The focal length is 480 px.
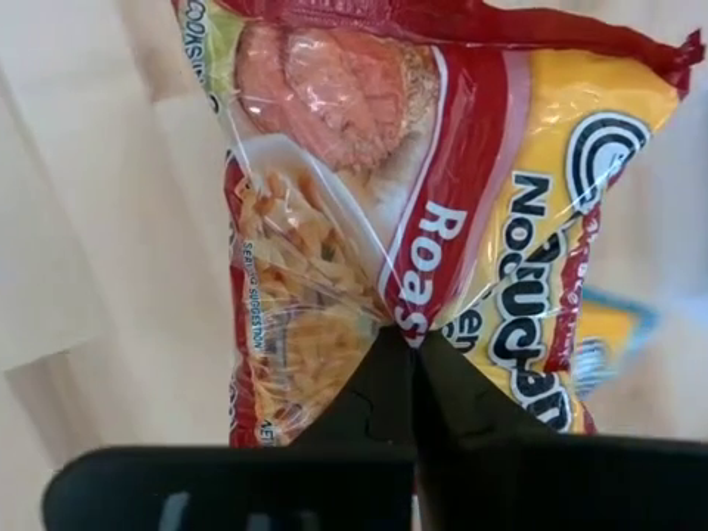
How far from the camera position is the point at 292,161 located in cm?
10.2

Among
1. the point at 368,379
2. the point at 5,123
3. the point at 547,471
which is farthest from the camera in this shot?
the point at 5,123

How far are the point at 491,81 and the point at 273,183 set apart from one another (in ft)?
0.167

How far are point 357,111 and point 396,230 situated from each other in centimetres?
2.6

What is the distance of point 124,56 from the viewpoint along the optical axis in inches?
6.67

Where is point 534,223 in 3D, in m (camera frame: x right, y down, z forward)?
(0.040, -0.009, 0.106)

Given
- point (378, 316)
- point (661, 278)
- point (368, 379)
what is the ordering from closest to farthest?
point (368, 379) → point (378, 316) → point (661, 278)

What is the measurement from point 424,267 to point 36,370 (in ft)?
0.532

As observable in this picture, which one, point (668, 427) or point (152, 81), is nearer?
point (152, 81)

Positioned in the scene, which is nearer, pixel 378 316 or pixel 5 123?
pixel 378 316

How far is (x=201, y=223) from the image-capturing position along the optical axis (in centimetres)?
18.6

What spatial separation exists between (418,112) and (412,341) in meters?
0.047

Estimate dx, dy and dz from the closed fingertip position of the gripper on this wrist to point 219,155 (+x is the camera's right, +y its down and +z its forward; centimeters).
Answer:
(-6.3, -6.2, 7.6)

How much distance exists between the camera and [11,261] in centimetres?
17.1

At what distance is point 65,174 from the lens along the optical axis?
0.560ft

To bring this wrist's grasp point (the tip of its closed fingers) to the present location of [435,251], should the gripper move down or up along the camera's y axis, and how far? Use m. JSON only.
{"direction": "up", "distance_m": 0.023}

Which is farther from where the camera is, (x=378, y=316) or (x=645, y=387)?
(x=645, y=387)

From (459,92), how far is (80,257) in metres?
0.150

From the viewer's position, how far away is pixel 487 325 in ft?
0.358

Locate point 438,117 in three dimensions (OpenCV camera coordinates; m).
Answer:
(0.018, -0.031, 0.099)

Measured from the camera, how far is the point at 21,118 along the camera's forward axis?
0.538 ft

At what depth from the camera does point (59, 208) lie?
172mm

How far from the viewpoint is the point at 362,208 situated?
100 millimetres

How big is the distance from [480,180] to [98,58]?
0.145 meters

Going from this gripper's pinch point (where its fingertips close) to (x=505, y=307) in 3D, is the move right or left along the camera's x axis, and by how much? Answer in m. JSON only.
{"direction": "right", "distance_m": 0.024}

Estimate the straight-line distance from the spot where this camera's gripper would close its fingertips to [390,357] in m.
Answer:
0.023

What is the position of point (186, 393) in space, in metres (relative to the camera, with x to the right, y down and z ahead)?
(-0.069, 0.053, 0.196)
